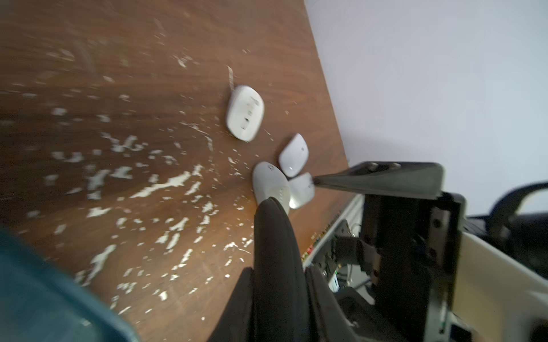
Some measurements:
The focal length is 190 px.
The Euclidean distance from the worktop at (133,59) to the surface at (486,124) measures 77.5cm.
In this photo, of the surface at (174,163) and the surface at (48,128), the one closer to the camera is the surface at (48,128).
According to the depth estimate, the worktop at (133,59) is 23.1cm from the camera.
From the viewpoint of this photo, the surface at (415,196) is 12.3cm away.
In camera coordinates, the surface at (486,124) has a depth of 50.4cm.
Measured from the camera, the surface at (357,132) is 66.9cm away.
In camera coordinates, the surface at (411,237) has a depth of 13.7cm.
